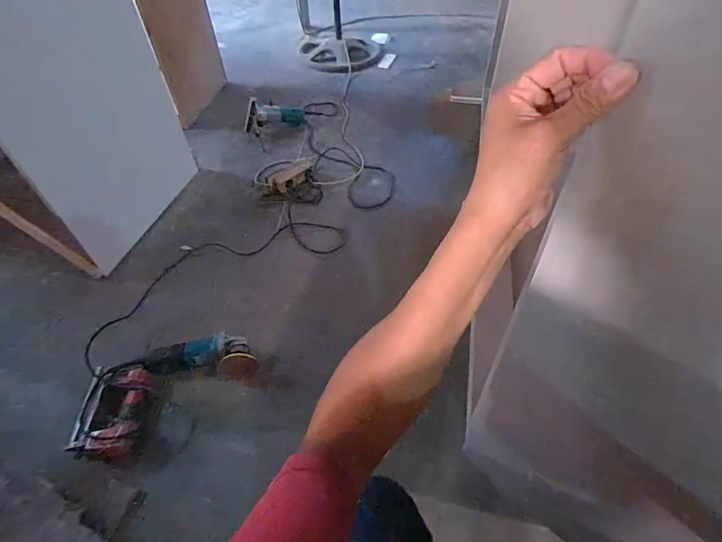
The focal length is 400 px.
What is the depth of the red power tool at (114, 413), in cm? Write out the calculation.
Edge pixels: (132, 366), (97, 459)
Real size across the line of sight ~ 23.6 cm
Apparent size = sqrt((132 - 97)**2 + (459 - 366)**2) = 99 px
Depth = focal length * real size / apparent size = 400 * 23.6 / 99 = 95.4 cm
